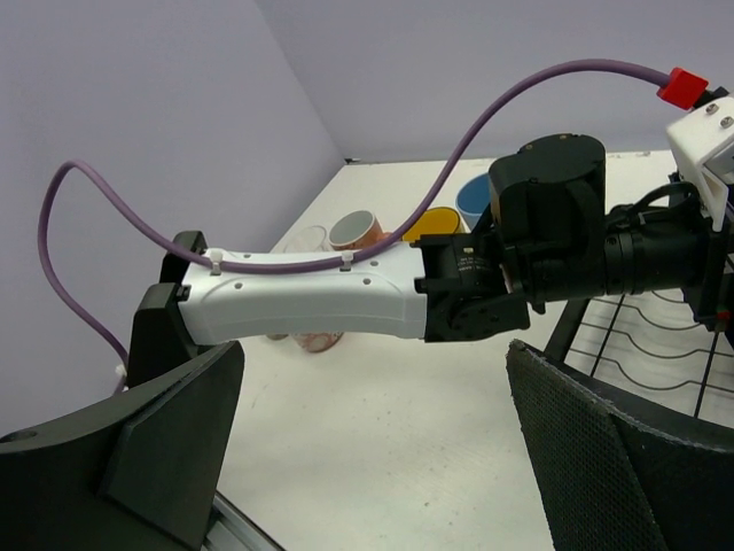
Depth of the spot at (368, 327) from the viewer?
about 34.3 centimeters

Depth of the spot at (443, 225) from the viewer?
about 66.0 centimeters

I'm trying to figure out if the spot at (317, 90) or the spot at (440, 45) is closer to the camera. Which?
the spot at (440, 45)

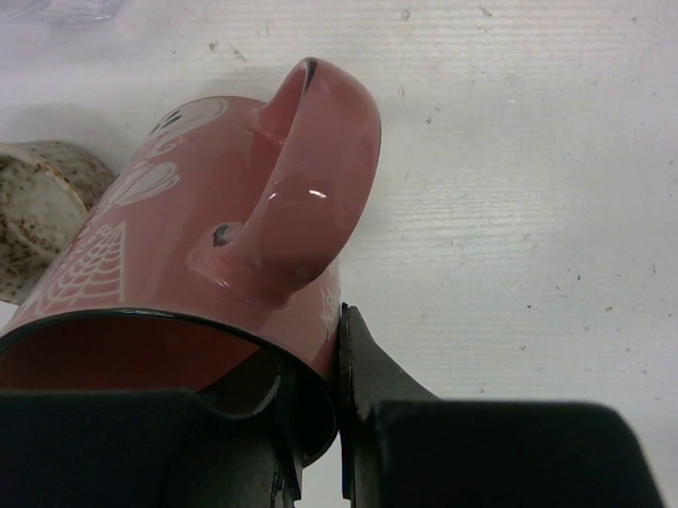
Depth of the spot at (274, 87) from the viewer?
about 19.6 centimeters

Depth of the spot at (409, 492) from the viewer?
about 2.9 centimeters

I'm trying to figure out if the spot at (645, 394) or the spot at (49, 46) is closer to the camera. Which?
the spot at (49, 46)

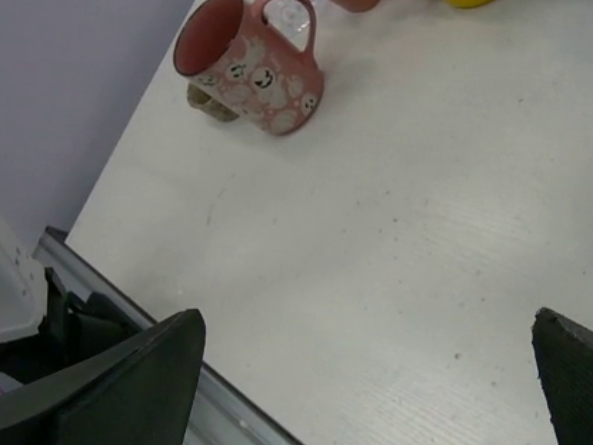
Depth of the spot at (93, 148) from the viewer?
about 82.3 centimeters

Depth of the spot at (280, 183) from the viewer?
about 55.4 centimeters

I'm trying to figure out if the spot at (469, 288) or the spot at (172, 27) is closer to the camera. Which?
the spot at (469, 288)

